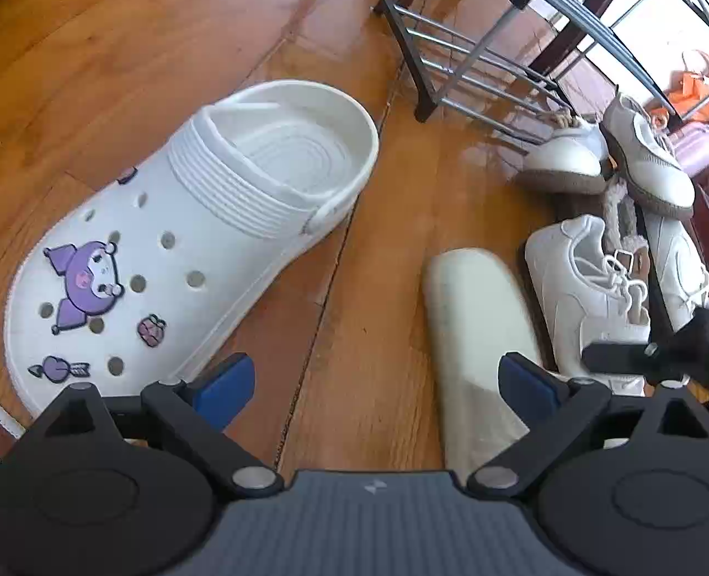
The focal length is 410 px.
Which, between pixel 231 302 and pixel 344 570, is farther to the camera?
pixel 231 302

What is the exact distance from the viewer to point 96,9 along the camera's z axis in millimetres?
274

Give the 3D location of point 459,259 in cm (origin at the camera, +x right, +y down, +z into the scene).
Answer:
(8.1, -2.2, 31.4)

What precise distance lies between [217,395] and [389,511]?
71 millimetres

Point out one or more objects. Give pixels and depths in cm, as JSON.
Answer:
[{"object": "clog", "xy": [193, 247], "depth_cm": 16.2}, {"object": "metal shoe rack", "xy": [485, 70], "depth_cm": 59.3}, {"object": "sneaker", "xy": [590, 297], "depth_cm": 31.8}, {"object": "sandal", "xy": [474, 341], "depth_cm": 28.8}]

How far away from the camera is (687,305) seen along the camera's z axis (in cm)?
36.5

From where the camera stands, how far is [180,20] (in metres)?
0.320

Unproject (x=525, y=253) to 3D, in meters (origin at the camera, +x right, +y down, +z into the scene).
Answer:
(0.181, -0.036, 0.410)

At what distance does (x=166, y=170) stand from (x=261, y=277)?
70 mm

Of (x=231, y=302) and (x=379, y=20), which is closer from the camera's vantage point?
(x=231, y=302)

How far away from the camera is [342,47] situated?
423 mm

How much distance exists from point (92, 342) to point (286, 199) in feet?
0.334

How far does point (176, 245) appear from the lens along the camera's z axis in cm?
15.9

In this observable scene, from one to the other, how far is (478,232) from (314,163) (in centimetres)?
20.3

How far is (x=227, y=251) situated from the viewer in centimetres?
16.9

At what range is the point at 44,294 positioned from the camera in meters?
0.139

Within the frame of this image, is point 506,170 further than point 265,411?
Yes

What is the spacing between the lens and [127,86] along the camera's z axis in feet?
0.859
